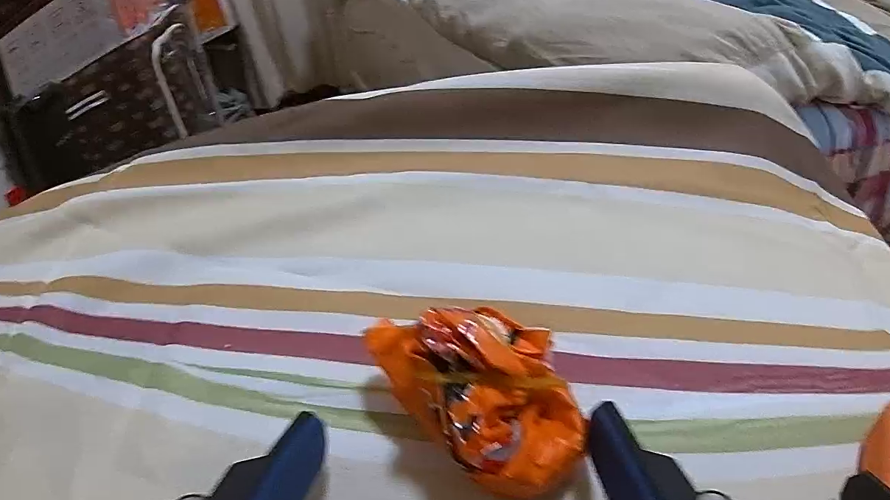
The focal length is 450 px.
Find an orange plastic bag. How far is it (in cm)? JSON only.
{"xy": [475, 375], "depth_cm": 10.2}
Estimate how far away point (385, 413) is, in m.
0.134
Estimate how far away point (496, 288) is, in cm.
16.4
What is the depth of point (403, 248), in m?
0.180
